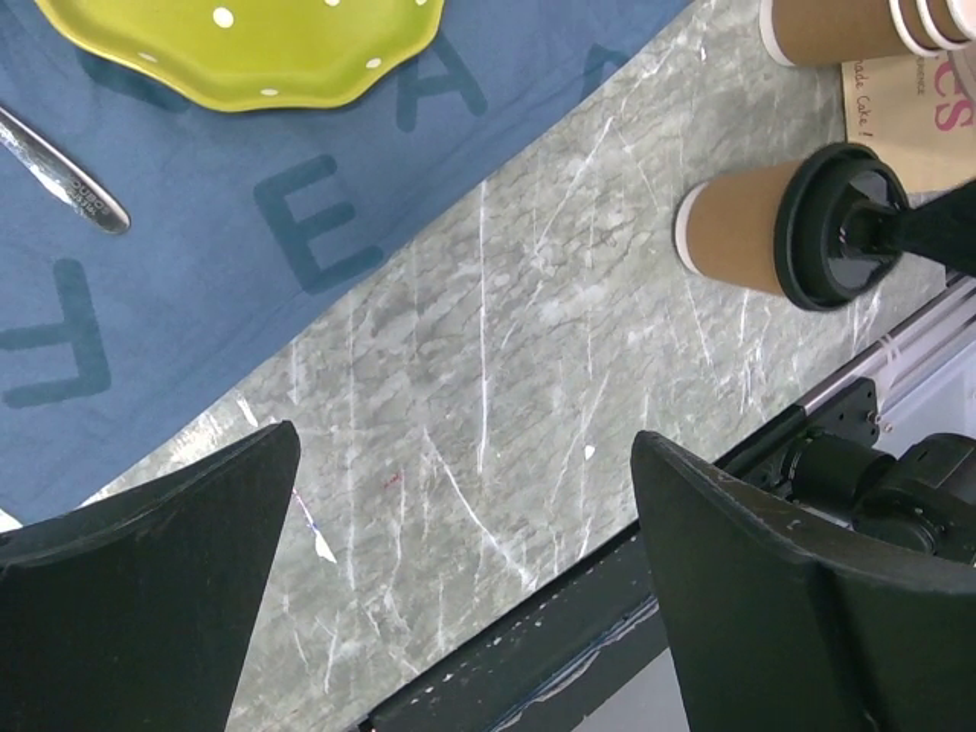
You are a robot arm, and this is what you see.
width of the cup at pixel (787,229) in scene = 82 millimeters
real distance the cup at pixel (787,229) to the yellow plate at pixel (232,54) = 275 millimeters
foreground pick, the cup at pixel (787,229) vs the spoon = the spoon
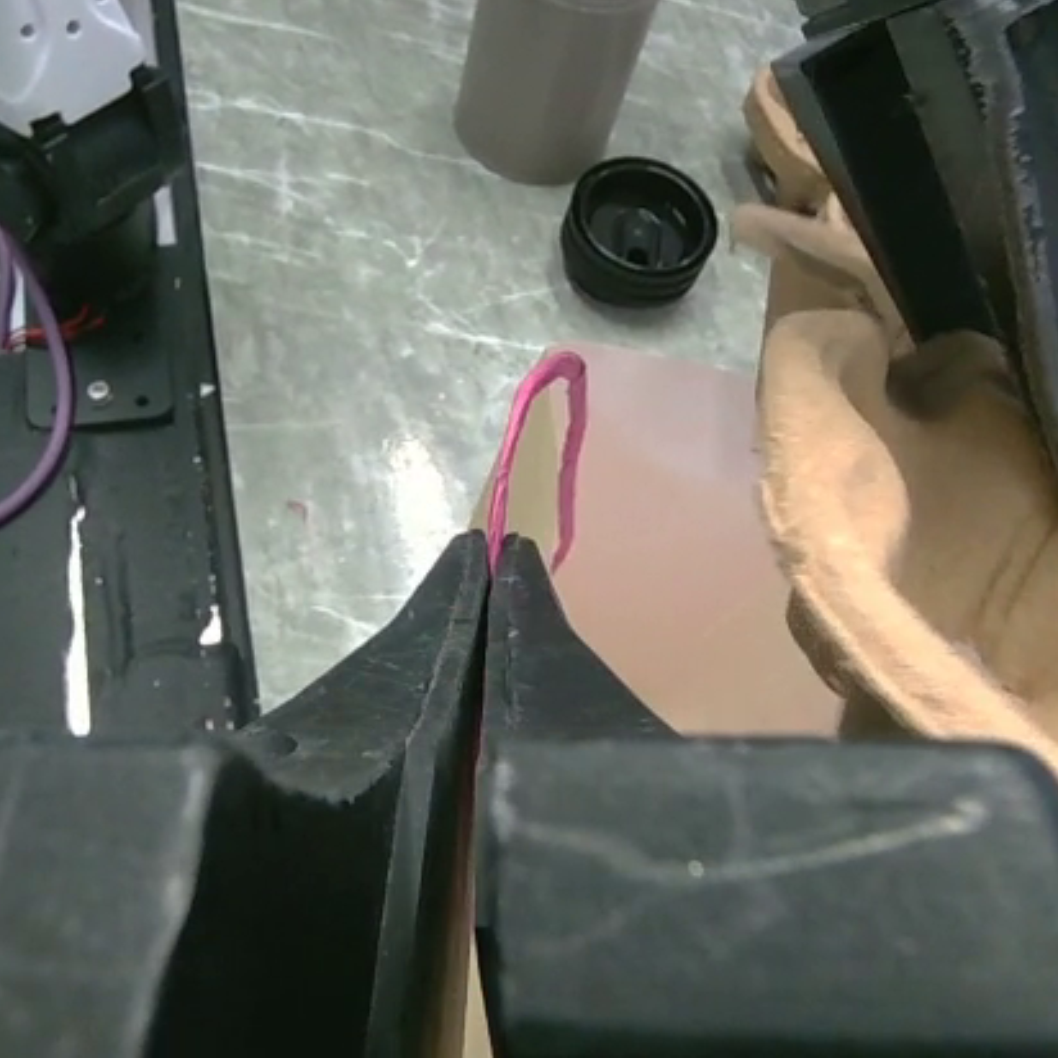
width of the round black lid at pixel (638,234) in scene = 86 millimeters
